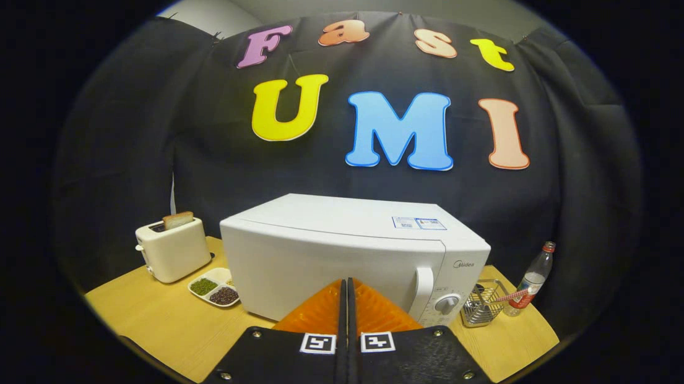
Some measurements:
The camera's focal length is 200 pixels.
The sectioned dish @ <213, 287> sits 0.38 m from the camera.
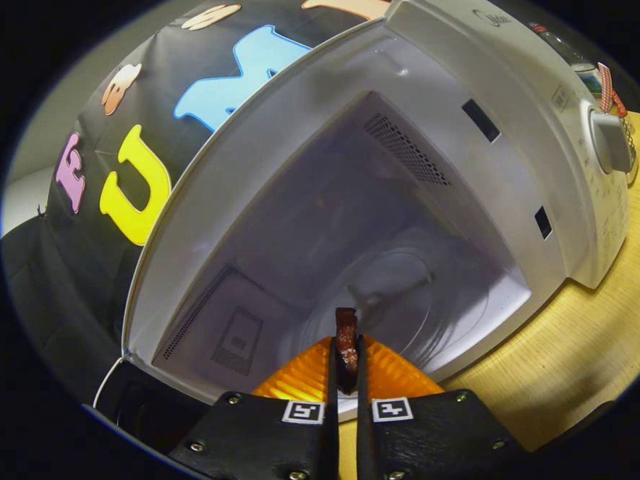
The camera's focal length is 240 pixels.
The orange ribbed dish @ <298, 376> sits 0.09 m from the camera.
